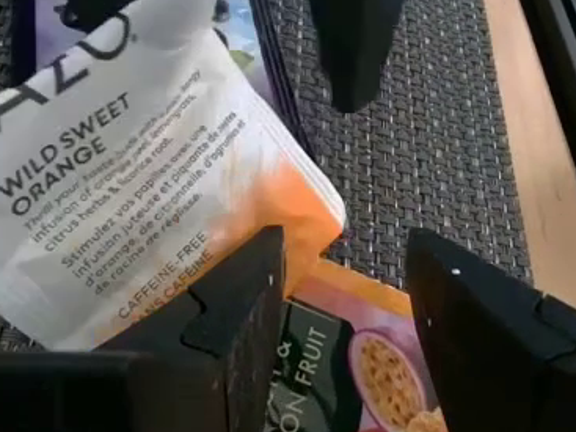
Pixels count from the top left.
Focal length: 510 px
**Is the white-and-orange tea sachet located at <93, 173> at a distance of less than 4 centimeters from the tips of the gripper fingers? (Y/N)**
N

